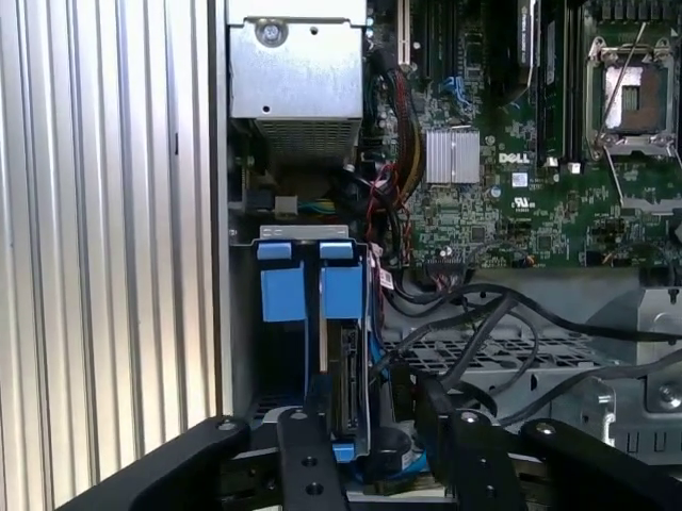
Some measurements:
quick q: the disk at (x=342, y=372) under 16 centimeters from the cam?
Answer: Nope.
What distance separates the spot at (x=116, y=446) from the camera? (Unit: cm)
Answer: 36.3 centimeters.
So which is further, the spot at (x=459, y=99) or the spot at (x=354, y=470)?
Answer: The spot at (x=459, y=99).
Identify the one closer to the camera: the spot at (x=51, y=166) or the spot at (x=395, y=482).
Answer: The spot at (x=395, y=482).
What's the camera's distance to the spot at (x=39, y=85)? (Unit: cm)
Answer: 34.6 centimeters.
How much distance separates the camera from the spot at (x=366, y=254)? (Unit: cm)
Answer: 21.6 centimeters.
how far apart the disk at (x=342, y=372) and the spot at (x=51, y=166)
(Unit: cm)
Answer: 30.8 centimeters.
